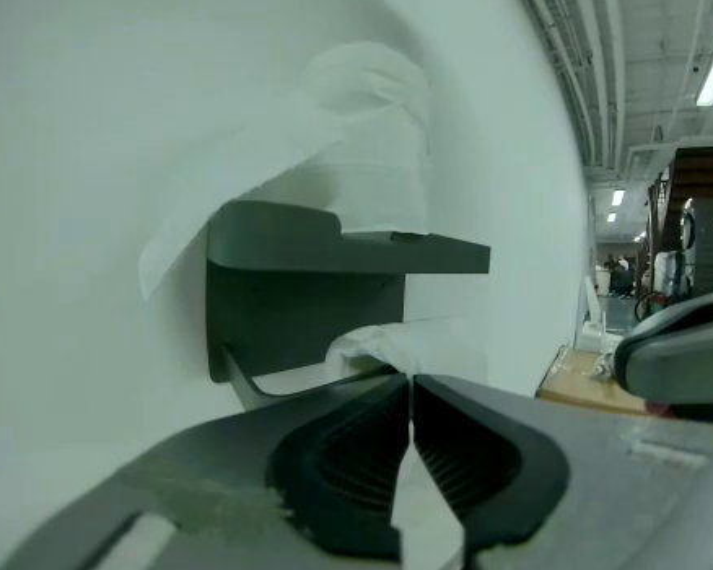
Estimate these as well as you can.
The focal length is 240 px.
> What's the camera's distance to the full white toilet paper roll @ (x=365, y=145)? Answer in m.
0.093 meters
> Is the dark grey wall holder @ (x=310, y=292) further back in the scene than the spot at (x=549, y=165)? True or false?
false
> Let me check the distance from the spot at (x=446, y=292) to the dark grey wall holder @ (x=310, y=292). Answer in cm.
18.2 centimeters
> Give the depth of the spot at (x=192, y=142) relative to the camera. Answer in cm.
12.2 centimeters
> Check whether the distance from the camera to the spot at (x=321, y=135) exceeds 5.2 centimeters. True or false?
true
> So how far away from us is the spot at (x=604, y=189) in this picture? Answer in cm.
271.3 centimeters
